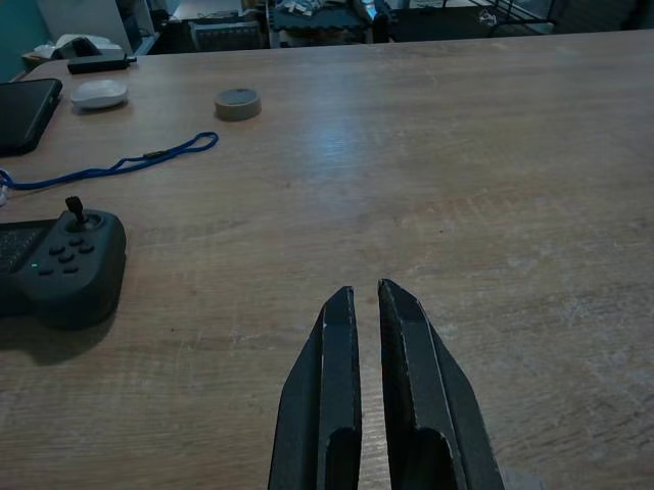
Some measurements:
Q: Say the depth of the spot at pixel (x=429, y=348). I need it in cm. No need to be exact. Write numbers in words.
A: Eight centimetres.
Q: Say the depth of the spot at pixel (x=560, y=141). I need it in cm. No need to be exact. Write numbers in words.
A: Forty-one centimetres.
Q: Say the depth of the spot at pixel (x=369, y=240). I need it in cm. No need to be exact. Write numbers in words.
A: Thirty centimetres.
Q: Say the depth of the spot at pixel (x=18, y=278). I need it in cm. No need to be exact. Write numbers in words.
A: Twenty-three centimetres.
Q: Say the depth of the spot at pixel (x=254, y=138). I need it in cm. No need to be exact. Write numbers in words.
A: Forty-three centimetres.
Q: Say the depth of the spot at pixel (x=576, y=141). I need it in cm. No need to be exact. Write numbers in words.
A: Forty-one centimetres.
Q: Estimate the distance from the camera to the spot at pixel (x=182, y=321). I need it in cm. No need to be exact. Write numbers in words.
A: Twenty-five centimetres.
